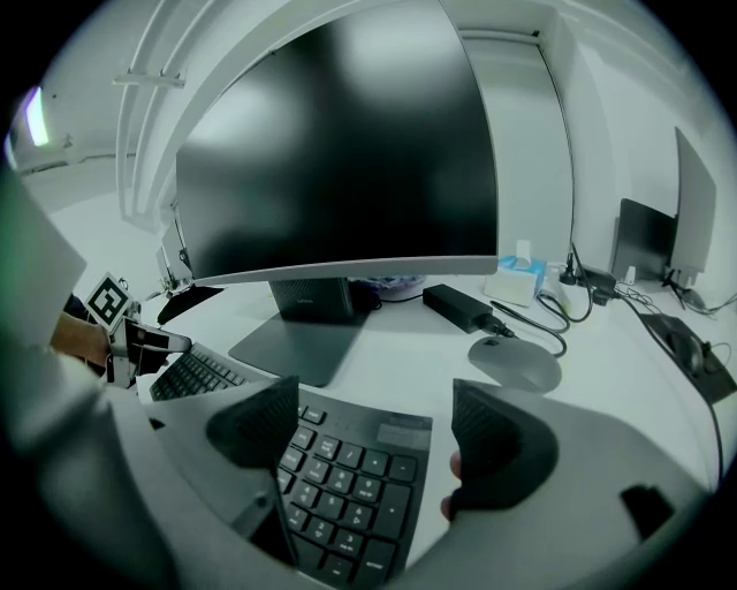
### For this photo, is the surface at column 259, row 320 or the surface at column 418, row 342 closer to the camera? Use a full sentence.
Looking at the surface at column 259, row 320 and the surface at column 418, row 342, what sits nearer the lens is the surface at column 418, row 342.

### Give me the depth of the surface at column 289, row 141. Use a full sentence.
Looking through the camera, the surface at column 289, row 141 is about 13.5 cm away.

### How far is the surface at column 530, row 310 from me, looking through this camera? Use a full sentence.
In this image, the depth of the surface at column 530, row 310 is roughly 25.3 cm.

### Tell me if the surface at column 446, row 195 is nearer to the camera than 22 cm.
yes

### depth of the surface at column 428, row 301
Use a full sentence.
The camera depth at the surface at column 428, row 301 is 32.4 cm.

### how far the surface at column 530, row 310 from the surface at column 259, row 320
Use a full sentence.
The surface at column 530, row 310 and the surface at column 259, row 320 are 55.8 cm apart.

